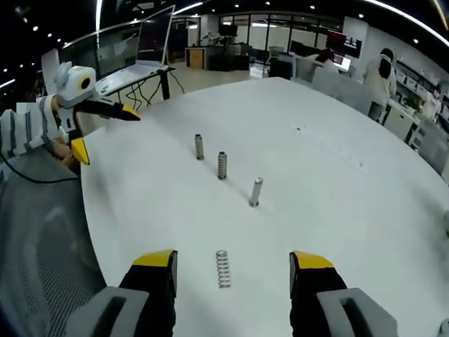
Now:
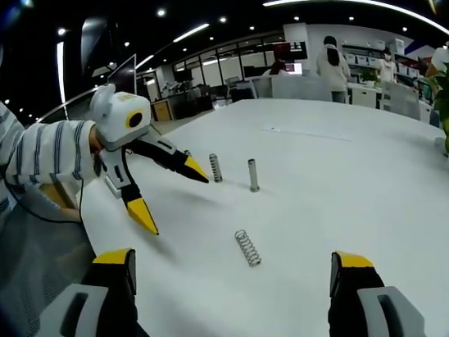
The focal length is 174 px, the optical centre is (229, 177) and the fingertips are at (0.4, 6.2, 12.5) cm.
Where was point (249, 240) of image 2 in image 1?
[227, 261]
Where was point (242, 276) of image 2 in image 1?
[210, 294]
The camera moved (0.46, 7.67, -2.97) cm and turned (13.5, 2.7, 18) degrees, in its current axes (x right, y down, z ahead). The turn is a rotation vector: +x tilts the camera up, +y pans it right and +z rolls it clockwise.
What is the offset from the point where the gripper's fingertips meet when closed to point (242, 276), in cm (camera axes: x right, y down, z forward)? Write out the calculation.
Match in image 1: (210, 294)
Lens distortion: too large to triangulate
Depth by eye ~ 17.6 cm
Right of the camera ~ 1.5 cm
Down from the camera ~ 11.4 cm
Offset = (right, down, depth) - fingertips = (1.5, 11.4, 17.6) - (0.4, 6.2, 12.5) = (1.1, 5.2, 5.1) cm
If I closed now, would that point be between the fingertips? no
